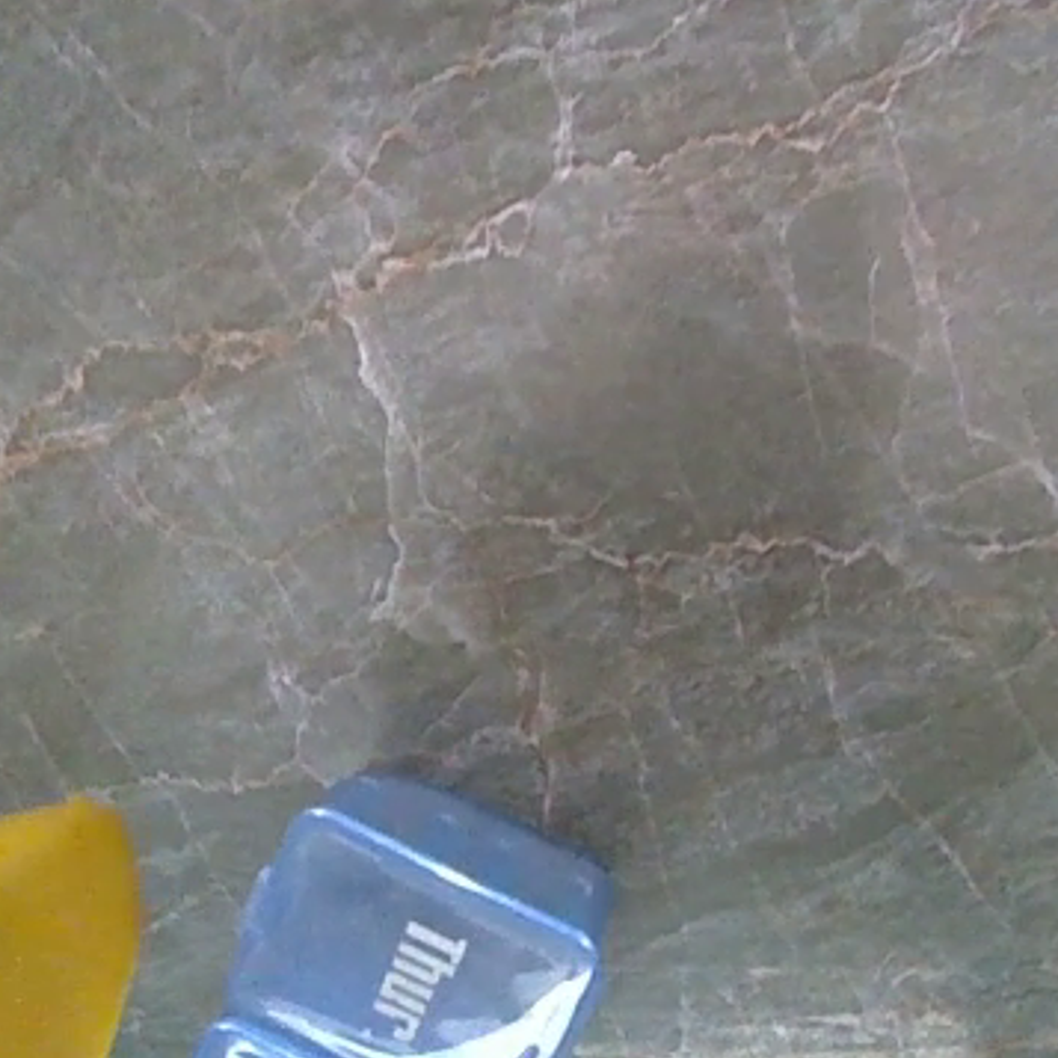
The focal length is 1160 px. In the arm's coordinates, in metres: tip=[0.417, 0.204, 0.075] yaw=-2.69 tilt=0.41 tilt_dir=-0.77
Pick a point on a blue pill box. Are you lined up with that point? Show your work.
Blue pill box: at (413, 991)
Spot straight below the gripper: (698, 673)
Offset right in the picture ≈ -0.031 m
Offset up in the picture ≈ -0.032 m
Picture right, in the arm's axes = (cos(yaw), sin(yaw)) = (cos(-2.69), sin(-2.69)) = (-0.900, -0.436)
Picture up, in the arm's axes = (-sin(yaw), cos(yaw)) = (0.436, -0.900)
Move = offset right · picture right + offset up · picture up = -0.031 · (-0.900, -0.436) + (-0.032) · (0.436, -0.900) = (0.014, 0.042) m
New position = tip + move = (0.417, 0.204) + (0.014, 0.042) = (0.431, 0.246) m
Distance to move = √(0.014² + 0.042²) = 0.044 m
Lined up (within 0.02 m)? 0.044 ≥ 0.02, so no
